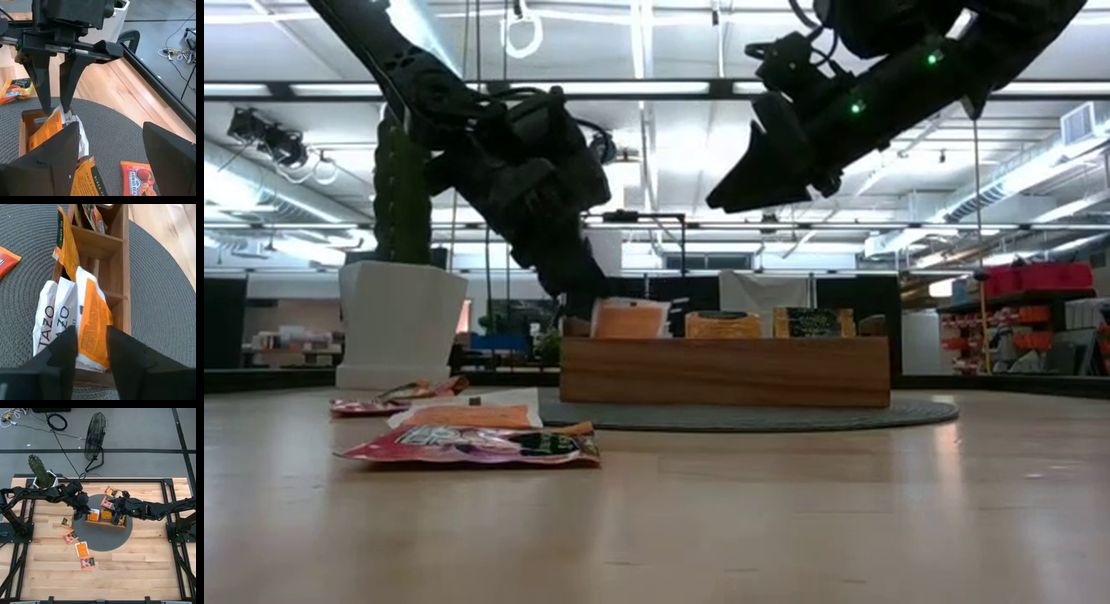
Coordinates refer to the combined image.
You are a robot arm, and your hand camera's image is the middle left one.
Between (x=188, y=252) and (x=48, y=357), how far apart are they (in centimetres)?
34.8

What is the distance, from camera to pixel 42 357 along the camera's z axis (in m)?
0.064

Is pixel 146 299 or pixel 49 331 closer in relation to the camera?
pixel 49 331

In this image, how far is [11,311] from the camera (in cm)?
17.6

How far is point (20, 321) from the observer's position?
174 millimetres

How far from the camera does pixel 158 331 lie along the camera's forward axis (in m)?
0.234

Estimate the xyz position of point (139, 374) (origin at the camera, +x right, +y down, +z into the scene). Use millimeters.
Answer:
(14, 26, 64)

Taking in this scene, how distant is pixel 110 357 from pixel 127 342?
2.0 cm

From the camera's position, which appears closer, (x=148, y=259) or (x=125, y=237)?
(x=125, y=237)

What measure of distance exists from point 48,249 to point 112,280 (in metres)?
0.095

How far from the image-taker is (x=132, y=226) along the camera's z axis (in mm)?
313

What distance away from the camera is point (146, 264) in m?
0.283

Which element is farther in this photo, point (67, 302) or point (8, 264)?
point (8, 264)

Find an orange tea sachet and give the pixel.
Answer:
[93, 320]

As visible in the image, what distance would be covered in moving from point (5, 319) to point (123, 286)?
0.125 metres

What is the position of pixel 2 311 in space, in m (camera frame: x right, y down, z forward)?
(-0.099, 0.010, 0.172)

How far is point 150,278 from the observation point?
0.272 m

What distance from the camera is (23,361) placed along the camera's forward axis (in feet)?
0.526
